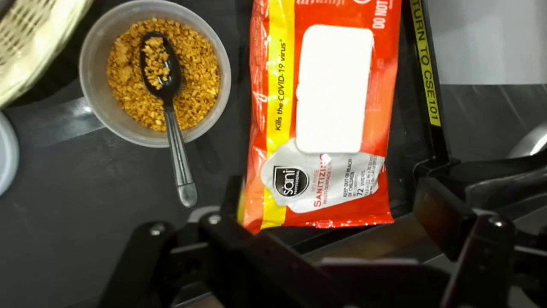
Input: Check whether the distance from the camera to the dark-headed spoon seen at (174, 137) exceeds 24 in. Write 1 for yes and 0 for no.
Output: 0
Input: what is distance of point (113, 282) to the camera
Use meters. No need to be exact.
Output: The depth is 0.08 m.
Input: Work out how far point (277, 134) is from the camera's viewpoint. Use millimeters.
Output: Roughly 281 mm from the viewpoint.
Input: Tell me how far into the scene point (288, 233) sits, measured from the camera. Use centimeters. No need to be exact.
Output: Around 36 cm.
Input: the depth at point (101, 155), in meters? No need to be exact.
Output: It's roughly 0.30 m from the lens.
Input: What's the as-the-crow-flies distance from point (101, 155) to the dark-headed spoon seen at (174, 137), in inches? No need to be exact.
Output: About 3 in, straight-line.
